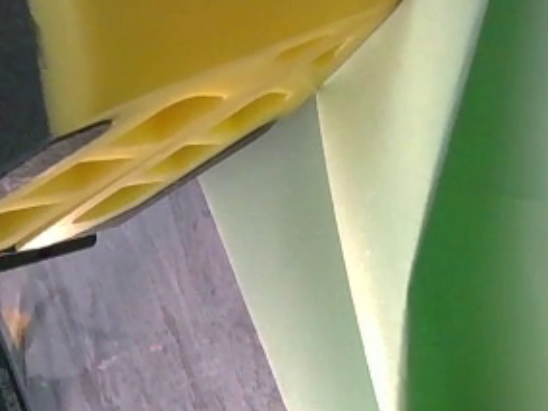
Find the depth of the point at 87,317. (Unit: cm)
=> 26.5 centimeters
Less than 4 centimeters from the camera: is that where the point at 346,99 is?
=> no
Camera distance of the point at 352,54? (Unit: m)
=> 0.095 meters
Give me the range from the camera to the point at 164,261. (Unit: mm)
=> 191 millimeters
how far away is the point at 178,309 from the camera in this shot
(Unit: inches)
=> 7.3 inches
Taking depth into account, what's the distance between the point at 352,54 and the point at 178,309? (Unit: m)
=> 0.105 meters
